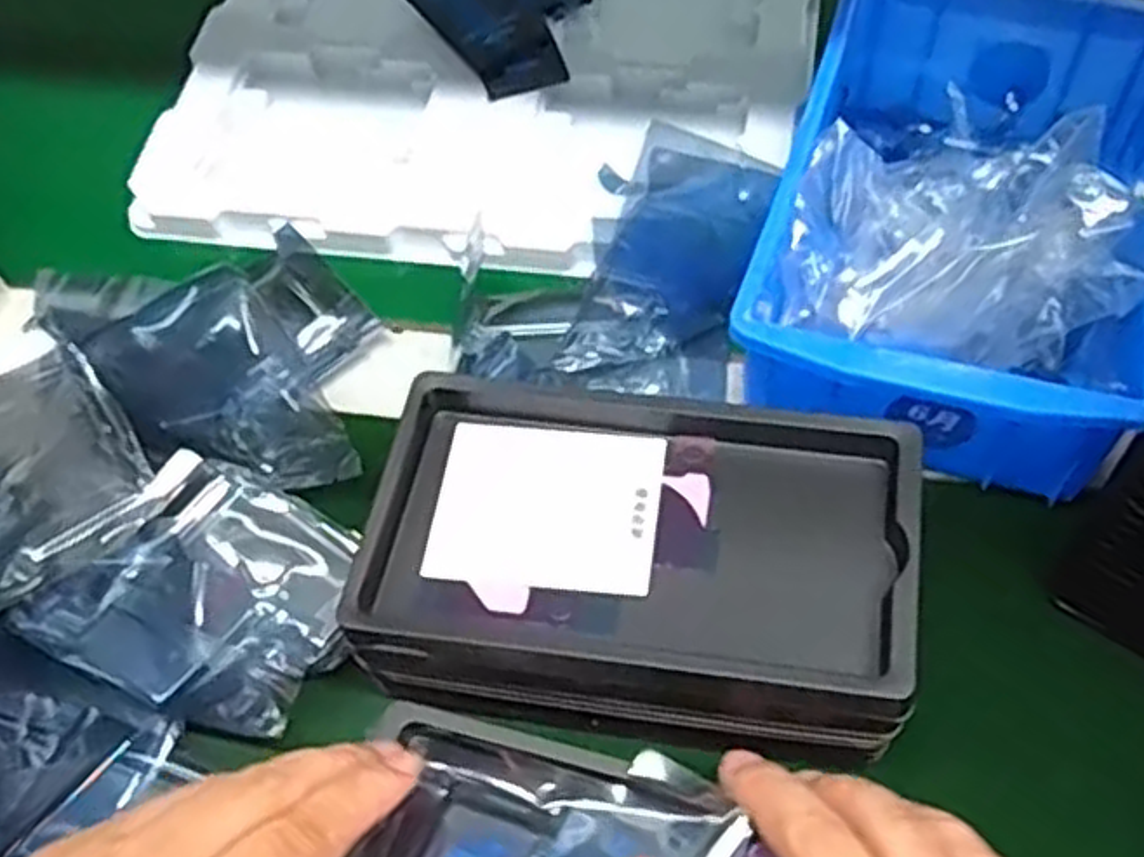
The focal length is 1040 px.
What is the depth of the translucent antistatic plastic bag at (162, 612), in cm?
34.6
